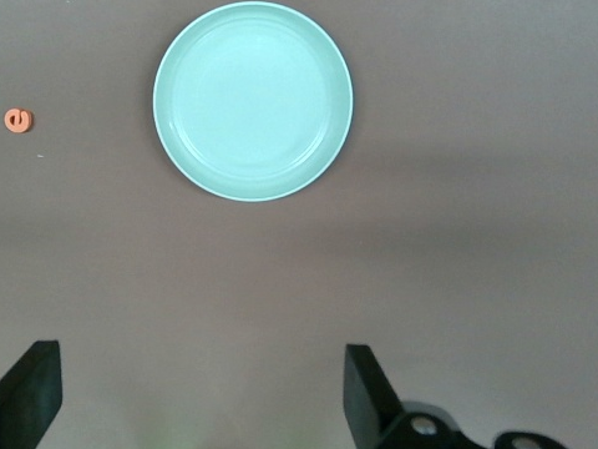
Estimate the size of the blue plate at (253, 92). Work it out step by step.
Physical span ~ 19.8 cm
Opposite edges: (252, 1), (252, 200)
Span in the image = 200 - 1 = 199 px
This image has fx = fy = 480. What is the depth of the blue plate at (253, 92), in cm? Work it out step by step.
Depth = focal length * physical span / span in the image = 480 * 19.8 / 199 = 47.8 cm
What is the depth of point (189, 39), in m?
0.47
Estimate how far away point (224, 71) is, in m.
0.49
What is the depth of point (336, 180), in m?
0.52
